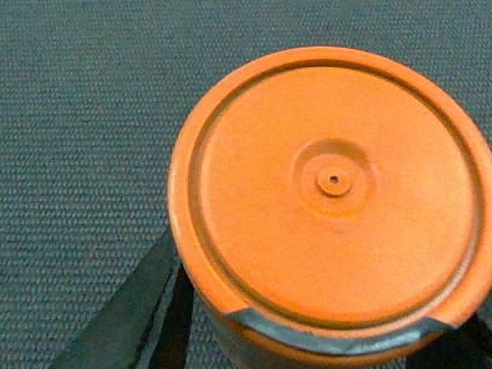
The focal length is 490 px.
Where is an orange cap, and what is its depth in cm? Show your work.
Pixel: (336, 194)
Opposite edges: (186, 264), (484, 139)
Apparent size = sqrt((484 - 186)**2 + (264 - 139)**2) = 323 px
Physical size ~ 4.5 cm
Distance from the camera = focal length * physical size / apparent size = 490 * 4.5 / 323 = 6.8 cm
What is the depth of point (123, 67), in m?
0.18
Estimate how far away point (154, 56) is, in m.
0.18
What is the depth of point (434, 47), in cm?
18.3
